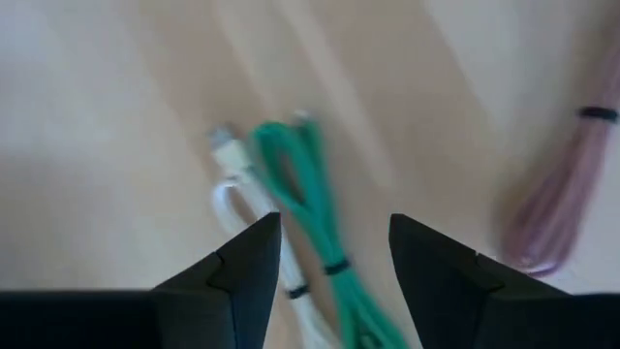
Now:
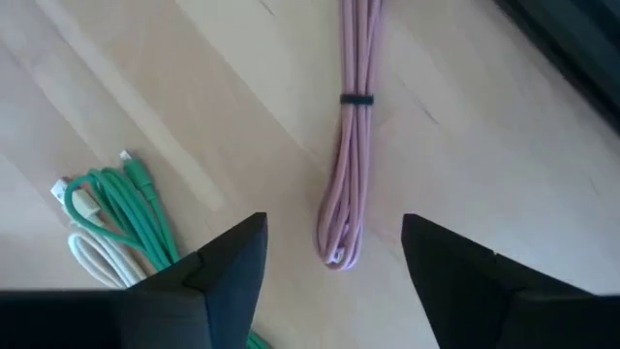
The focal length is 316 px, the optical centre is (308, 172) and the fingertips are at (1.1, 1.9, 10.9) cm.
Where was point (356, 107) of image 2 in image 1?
[602, 122]
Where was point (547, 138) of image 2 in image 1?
out of view
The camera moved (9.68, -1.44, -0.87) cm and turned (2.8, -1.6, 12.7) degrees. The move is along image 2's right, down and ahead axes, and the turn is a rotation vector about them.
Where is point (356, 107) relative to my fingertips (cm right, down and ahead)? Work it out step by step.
Same point in image 1: (602, 122)
Lens distortion: small
With the camera's turn undone = (602, 122) rotated by (-2.8, 1.6, -12.7) degrees = (598, 71)
Shift in x = 598 − 356 = 242 px
Pixels from centre = 598 − 308 = 290 px
Depth = (focal length × move right − pixels from centre × move ahead) ÷ shift = (316 × 9.68 − 290 × (-0.87)) ÷ 242 = (3058.88 − (-252.3)) ÷ 242 = 3311.18 ÷ 242 = 13.7 cm
Right of the camera = (x − centre x) × depth ÷ focal length = (356 − 308) × 13.7 ÷ 316 = 2.1 cm
Down from the camera = (y − centre y) × depth ÷ focal length = (107 − 172) × 13.7 ÷ 316 = -2.8 cm
From the fingertips = (right, down, depth) − fingertips = (2.1, -2.8, 13.7) − (1.1, 1.9, 10.9) = (1.0, -4.7, 2.8) cm
If I closed now, would that point be between the fingertips? no
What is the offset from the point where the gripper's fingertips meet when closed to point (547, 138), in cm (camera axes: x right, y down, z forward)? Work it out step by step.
Same point in image 1: out of view, so can't triangulate
Estimated depth ≈ 12.7 cm
Right of the camera = (x − centre x) × depth ÷ focal length = (547 − 308) × 12.7 ÷ 316 = 9.6 cm
Down from the camera = (y − centre y) × depth ÷ focal length = (138 − 172) × 12.7 ÷ 316 = -1.4 cm
From the fingertips = (right, down, depth) − fingertips = (9.6, -1.4, 12.7) − (1.1, 1.9, 10.9) = (8.5, -3.3, 1.8) cm
If I closed now, would that point be between the fingertips? no
